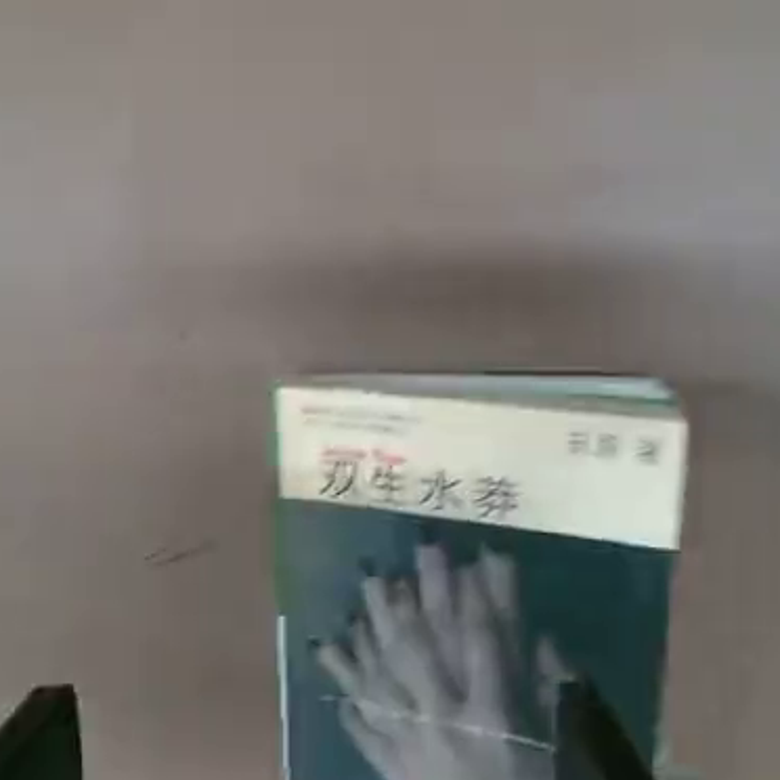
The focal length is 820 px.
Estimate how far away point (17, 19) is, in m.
0.416
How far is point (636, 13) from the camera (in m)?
0.332
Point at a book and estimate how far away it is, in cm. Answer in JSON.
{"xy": [477, 525], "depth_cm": 33.3}
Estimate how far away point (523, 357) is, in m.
0.372
